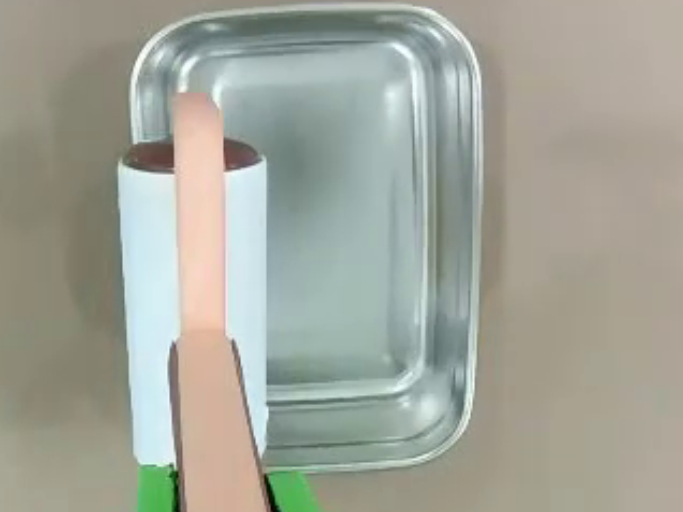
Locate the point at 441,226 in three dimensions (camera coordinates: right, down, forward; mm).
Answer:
(43, -13, 329)

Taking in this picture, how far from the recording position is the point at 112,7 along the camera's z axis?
311mm

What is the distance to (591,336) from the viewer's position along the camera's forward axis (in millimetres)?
366

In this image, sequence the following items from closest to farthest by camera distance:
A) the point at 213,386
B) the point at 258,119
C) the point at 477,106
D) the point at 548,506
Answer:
the point at 213,386 < the point at 477,106 < the point at 258,119 < the point at 548,506

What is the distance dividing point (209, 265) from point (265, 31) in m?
0.131

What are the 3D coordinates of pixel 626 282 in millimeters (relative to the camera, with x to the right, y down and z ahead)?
(138, 11, 361)

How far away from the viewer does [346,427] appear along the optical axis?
0.332 m

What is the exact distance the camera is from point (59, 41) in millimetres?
313

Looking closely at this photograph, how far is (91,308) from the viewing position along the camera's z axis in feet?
1.124

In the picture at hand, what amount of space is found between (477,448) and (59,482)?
0.698 ft

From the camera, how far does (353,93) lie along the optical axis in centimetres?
32.7

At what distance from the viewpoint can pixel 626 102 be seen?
1.113 ft

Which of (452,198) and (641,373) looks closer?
(452,198)

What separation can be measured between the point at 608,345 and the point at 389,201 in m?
0.132

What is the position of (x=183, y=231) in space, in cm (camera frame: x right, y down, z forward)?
(-3.9, -0.6, 18.9)

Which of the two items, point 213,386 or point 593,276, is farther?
point 593,276

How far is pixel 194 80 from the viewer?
1.052 ft

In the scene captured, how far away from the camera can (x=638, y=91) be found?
339 mm

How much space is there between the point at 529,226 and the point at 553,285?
31 millimetres

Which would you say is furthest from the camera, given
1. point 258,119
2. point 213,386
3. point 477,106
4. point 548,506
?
point 548,506

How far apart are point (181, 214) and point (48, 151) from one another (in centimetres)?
16.5

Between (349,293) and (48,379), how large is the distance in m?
0.149

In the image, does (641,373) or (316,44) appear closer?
(316,44)
